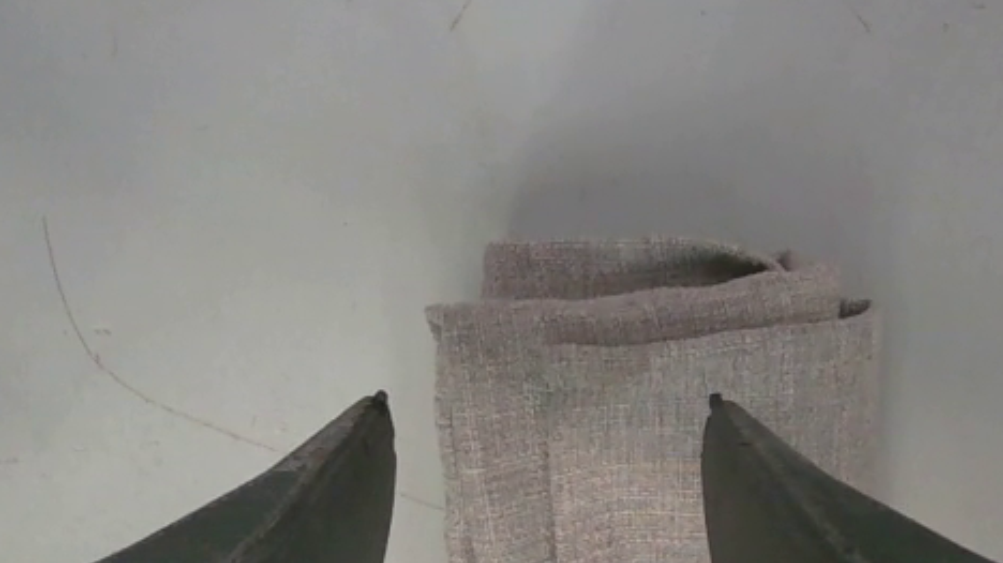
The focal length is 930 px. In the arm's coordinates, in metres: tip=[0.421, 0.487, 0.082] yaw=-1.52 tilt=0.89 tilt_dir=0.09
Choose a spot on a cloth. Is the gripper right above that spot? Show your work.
Cloth: pixel (611, 330)
Where the gripper would land: (553, 401)
Gap right in the picture ≈ 0.012 m
Gap up in the picture ≈ 0.014 m
Picture right, in the arm's axes = (cos(yaw), sin(yaw)) = (cos(-1.52), sin(-1.52)) = (0.051, -0.999)
Picture up, in the arm's axes = (-sin(yaw), cos(yaw)) = (0.999, 0.051)
Move = gap right × picture right + gap up × picture up = 0.012 × (0.051, -0.999) + 0.014 × (0.999, 0.051) = (0.015, -0.011) m
Target = tip + move = (0.421, 0.487) + (0.015, -0.011) = (0.436, 0.476) m
Distance to move = √(0.015² + (-0.011)²) = 0.019 m
Lined up (within 0.02 m)? 0.019 < 0.02, so yes
